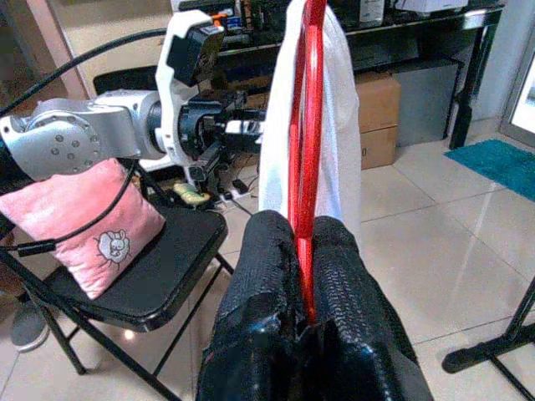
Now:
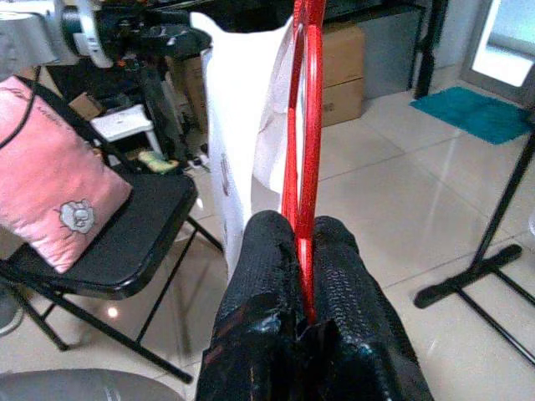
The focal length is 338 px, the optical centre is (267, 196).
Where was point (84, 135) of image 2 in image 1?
[127, 166]
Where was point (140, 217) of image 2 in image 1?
[170, 250]
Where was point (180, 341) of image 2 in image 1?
[195, 379]
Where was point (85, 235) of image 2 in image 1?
[118, 264]
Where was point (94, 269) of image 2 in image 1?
[123, 298]
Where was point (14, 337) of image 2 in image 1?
[36, 355]
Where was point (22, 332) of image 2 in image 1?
[45, 351]
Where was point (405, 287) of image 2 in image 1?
[432, 348]
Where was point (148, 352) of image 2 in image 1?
[163, 387]
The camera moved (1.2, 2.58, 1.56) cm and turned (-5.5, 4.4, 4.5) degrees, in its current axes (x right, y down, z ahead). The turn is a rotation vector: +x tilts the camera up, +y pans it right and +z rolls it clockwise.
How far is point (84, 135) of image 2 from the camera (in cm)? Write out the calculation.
Same point in image 1: (127, 166)
Lens distortion: small
With the camera's turn undone = (127, 166) rotated by (5.5, -4.4, -4.5) degrees = (90, 144)
Disparity in y = 144 - 135 = 9 px, too small to triangulate
Depth by eye ≈ 94.1 cm
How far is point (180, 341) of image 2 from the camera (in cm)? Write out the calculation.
Same point in image 1: (195, 379)
Lens distortion: small
With the camera's turn undone = (195, 379) rotated by (5.5, -4.4, -4.5) degrees = (184, 348)
Disparity in y = 348 - 341 = 7 px, too small to triangulate
Depth by eye ≈ 97.0 cm
